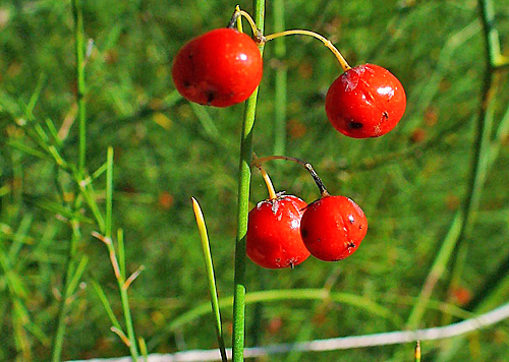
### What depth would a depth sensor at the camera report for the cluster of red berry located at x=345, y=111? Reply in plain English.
I'd say 8.6 centimeters.

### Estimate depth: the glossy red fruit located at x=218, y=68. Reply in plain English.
Looks like 7.8 centimeters.

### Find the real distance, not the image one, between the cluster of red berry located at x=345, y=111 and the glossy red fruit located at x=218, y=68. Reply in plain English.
Roughly 1.4 centimeters in a straight line.

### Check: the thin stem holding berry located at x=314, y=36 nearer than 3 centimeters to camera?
No.

